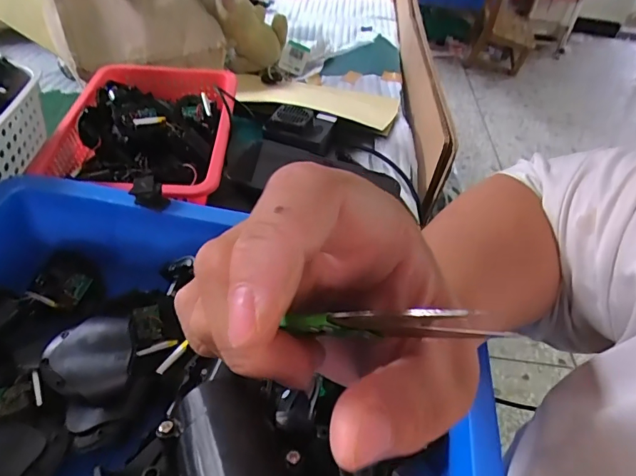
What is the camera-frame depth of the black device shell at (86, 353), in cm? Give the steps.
Edges: (41, 358), (131, 358)
Real size across the line of sight ~ 5.9 cm
Apparent size = 131 - 41 = 90 px
Focal length ~ 460 px
Distance from the camera = focal length * real size / apparent size = 460 * 5.9 / 90 = 30.2 cm
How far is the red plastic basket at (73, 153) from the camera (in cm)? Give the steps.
Edges: (40, 147), (220, 178)
Real size across the line of sight ~ 19.9 cm
Apparent size = sqrt((220 - 40)**2 + (178 - 147)**2) = 183 px
Distance from the camera = focal length * real size / apparent size = 460 * 19.9 / 183 = 50.0 cm
